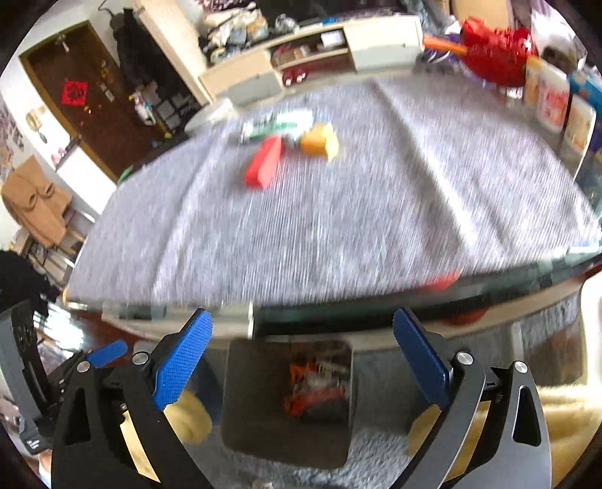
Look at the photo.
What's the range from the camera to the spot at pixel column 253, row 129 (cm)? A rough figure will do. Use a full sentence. From where the picture was taken, the spot at pixel column 253, row 129 is about 33 centimeters away.
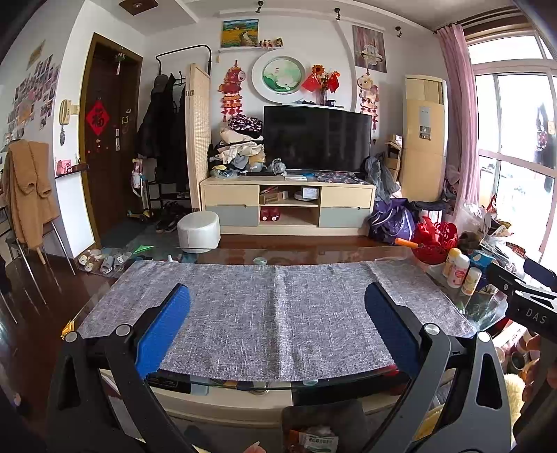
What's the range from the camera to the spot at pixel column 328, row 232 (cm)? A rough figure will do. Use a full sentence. From where the picture was taken, the spot at pixel column 328, row 232 is about 186 centimeters away.
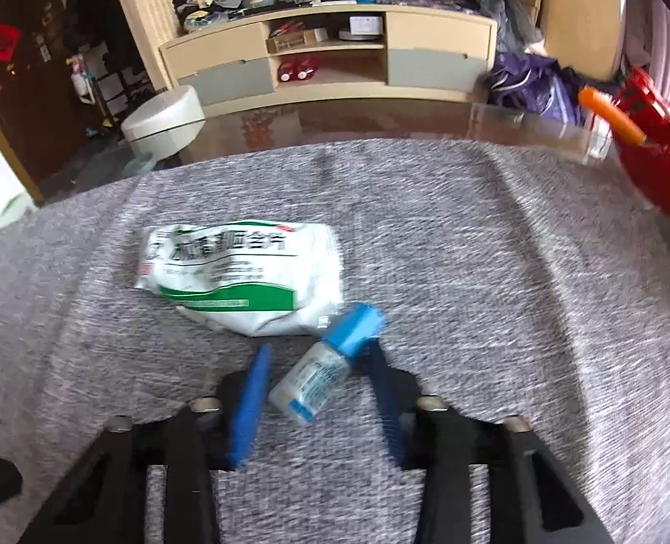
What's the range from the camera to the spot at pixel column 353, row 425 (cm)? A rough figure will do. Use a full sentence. From where the picture was taken, the spot at pixel column 353, row 425 is about 11 centimeters away.
